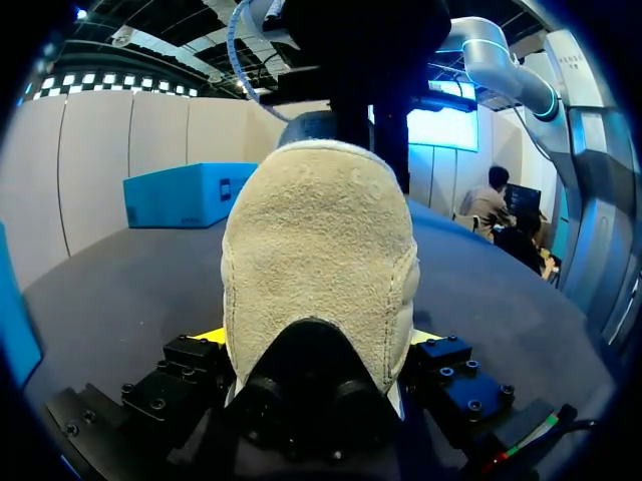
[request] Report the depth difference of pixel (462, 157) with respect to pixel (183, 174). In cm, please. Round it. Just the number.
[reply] 123
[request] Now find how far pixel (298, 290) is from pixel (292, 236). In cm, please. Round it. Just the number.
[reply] 2
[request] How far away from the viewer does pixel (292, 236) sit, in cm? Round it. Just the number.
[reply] 7
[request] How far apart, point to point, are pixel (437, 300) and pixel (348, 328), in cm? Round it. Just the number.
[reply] 17
